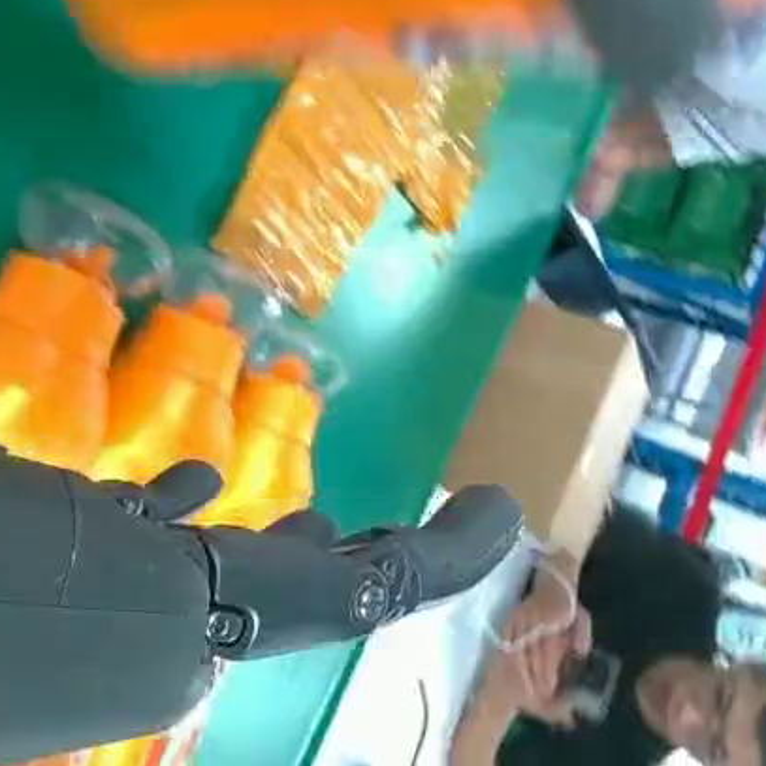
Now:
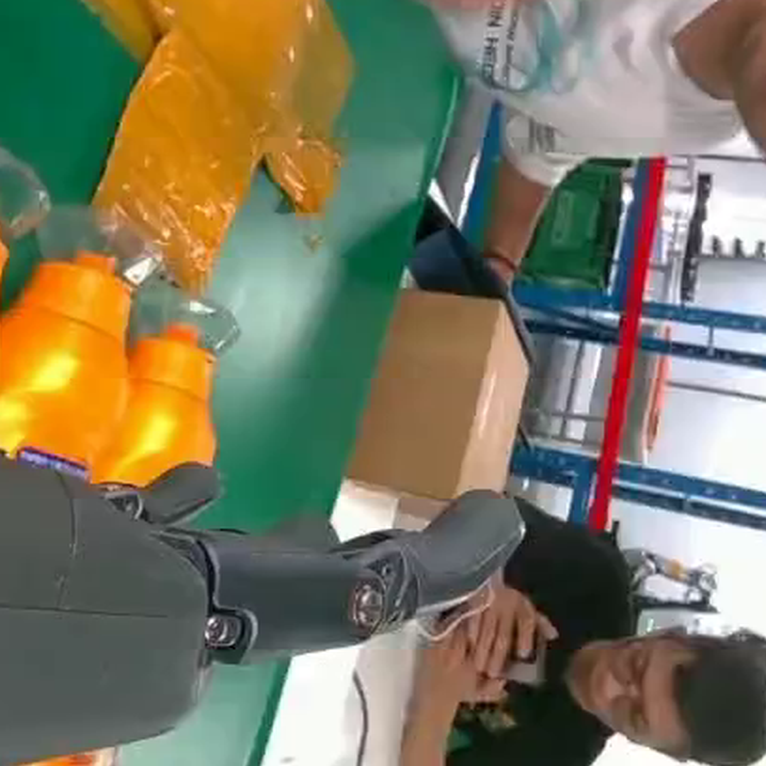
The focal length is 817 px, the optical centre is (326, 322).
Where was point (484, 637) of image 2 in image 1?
[558, 649]
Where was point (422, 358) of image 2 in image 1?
[536, 377]
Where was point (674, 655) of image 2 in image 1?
[763, 692]
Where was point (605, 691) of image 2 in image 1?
[681, 718]
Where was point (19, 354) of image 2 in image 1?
[124, 406]
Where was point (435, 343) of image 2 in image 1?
[554, 363]
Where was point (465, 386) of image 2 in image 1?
[578, 415]
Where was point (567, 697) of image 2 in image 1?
[635, 711]
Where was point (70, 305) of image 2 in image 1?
[180, 356]
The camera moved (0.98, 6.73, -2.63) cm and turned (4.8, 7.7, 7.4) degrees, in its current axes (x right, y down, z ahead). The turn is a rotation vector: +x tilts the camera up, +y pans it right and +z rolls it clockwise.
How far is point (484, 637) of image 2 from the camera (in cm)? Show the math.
In image 1: (558, 649)
Lens distortion: small
With the camera's turn undone = (558, 649) rotated by (-4.8, -7.7, -7.4) degrees = (494, 693)
Parallax in y = 693 - 637 = 56 px
Pixels from centre = 693 - 322 = 371 px
Depth = (focal length * move down - pixels from centre * move ahead) / parallax = (817 * 6.73 - 371 * (-2.63)) / 56 = (5498.41 - (-975.73)) / 56 = 6474.14 / 56 = 115.6 cm
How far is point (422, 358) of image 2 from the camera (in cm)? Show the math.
In image 1: (536, 377)
Lens distortion: small
With the camera's turn undone = (536, 377) rotated by (-4.8, -7.7, -7.4) degrees = (433, 424)
Parallax in y = 424 - 358 = 66 px
Pixels from centre = 424 - 322 = 102 px
Depth = (focal length * move down - pixels from centre * move ahead) / parallax = (817 * 6.73 - 102 * (-2.63)) / 66 = (5498.41 - (-268.26)) / 66 = 5766.67 / 66 = 87.4 cm
